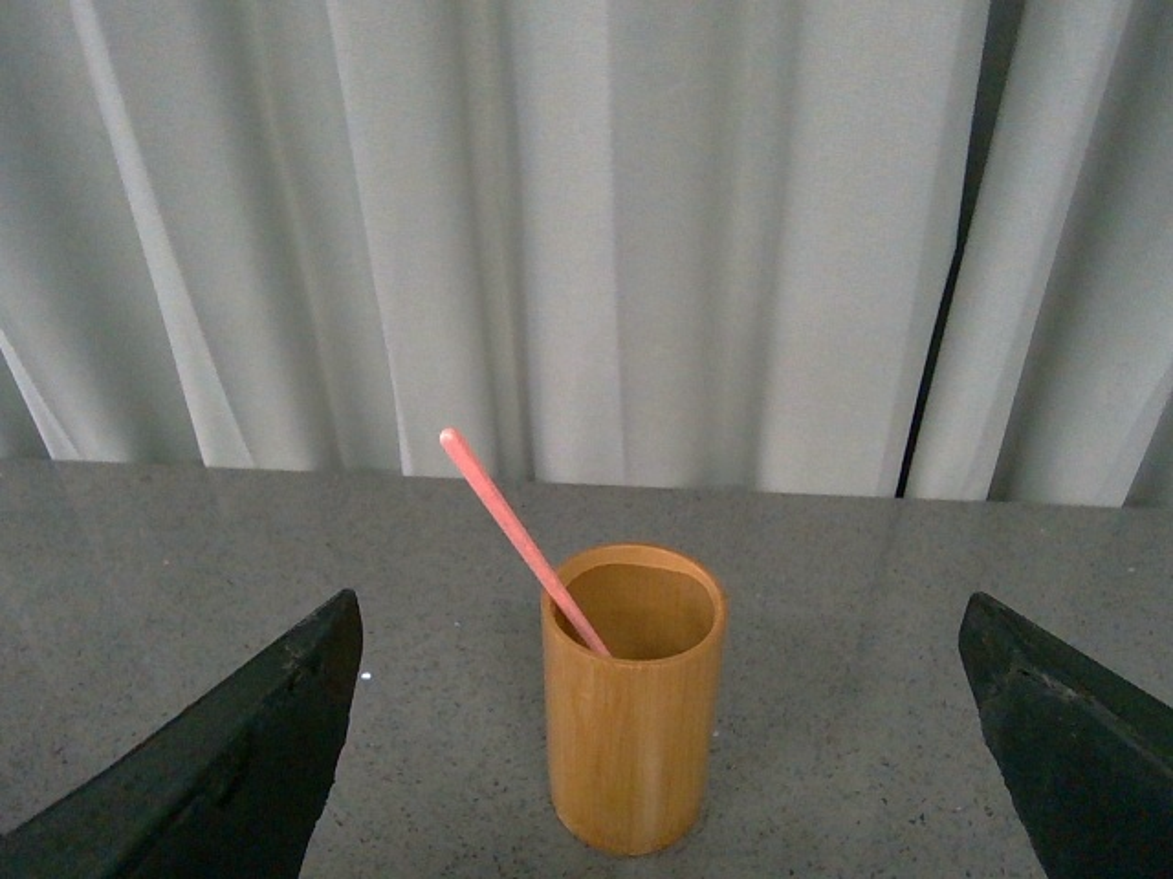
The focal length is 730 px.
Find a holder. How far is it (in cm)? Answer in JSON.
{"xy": [633, 726], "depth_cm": 30.7}
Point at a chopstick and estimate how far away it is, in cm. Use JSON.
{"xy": [523, 541], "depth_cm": 30.8}
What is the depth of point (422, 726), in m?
0.424
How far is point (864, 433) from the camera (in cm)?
60.1
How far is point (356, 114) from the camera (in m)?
0.489
